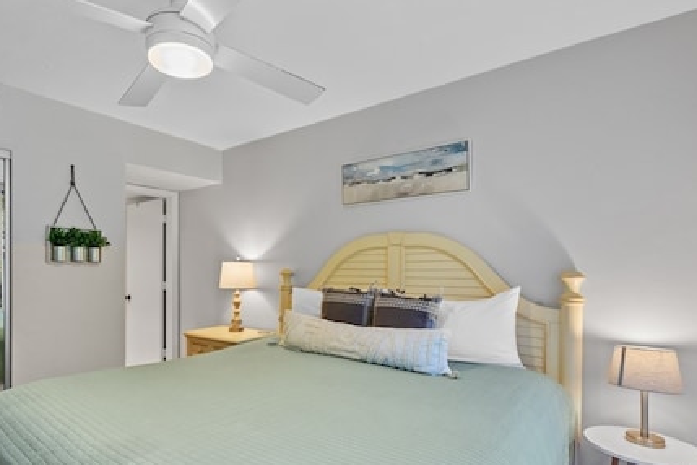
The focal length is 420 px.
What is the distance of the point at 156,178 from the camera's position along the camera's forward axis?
12.2ft

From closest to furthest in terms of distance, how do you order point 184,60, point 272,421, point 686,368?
point 272,421 → point 184,60 → point 686,368

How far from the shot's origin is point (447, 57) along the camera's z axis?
2.47 m

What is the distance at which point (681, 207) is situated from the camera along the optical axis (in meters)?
2.11

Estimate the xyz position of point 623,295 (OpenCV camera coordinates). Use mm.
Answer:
(1318, 322, 2190)

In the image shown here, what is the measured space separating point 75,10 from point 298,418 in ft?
5.08

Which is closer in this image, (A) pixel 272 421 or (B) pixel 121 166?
(A) pixel 272 421

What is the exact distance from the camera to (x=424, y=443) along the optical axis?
1.17 metres

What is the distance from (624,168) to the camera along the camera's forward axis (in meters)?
2.25

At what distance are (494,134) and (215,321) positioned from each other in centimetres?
289

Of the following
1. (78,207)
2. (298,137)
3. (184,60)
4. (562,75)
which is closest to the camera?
(184,60)

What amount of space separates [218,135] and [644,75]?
2.88 meters

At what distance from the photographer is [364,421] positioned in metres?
1.32

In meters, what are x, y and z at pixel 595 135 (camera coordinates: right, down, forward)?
(1.22, -0.47, 2.34)

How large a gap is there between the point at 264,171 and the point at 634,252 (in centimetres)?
269

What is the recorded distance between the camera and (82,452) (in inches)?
39.7

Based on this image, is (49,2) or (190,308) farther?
(190,308)

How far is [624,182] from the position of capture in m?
2.24

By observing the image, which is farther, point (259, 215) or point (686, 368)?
point (259, 215)

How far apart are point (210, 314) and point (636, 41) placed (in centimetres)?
364

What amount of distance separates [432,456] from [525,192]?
1.78 meters

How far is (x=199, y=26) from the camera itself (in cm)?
150

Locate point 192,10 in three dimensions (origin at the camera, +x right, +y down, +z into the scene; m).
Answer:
(-0.53, -0.73, 1.43)
